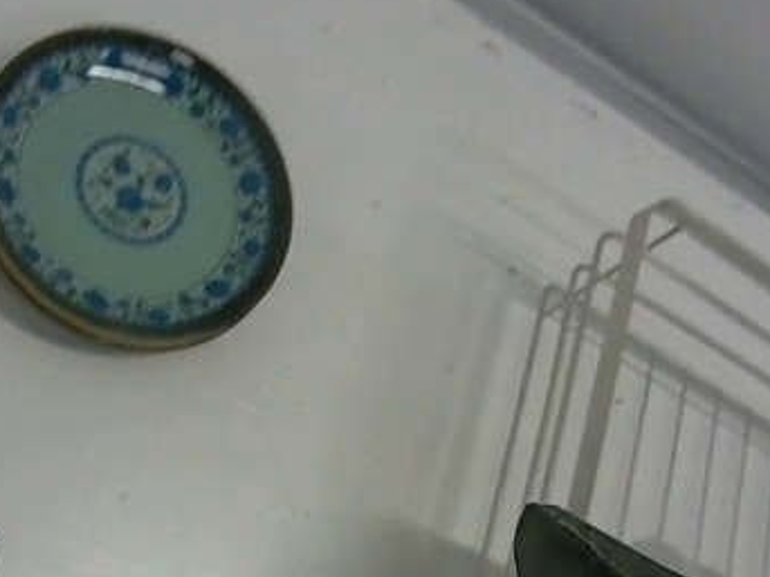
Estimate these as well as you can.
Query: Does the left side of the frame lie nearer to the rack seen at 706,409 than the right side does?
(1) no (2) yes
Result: (1)
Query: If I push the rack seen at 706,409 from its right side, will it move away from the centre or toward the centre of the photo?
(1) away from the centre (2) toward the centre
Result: (2)
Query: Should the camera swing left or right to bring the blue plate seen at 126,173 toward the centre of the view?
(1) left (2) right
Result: (1)
